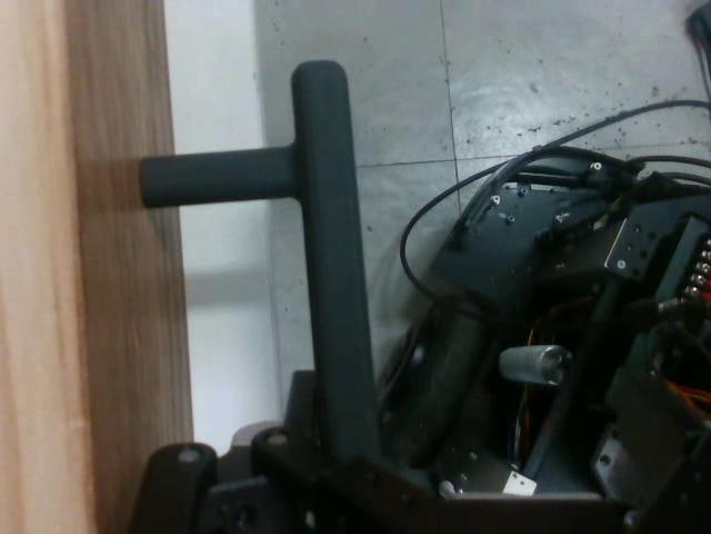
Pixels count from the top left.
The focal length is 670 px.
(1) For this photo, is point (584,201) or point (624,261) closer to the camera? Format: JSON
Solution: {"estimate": "point (624,261)"}
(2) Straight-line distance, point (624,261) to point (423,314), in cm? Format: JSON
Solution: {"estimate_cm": 30.2}
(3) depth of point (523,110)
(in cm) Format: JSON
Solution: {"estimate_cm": 86.2}
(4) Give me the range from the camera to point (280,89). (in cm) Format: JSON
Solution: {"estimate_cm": 82.8}
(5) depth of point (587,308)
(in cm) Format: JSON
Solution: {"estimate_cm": 61.2}
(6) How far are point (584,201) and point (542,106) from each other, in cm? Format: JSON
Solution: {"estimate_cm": 21.6}
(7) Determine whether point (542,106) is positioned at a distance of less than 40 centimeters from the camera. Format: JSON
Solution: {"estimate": false}
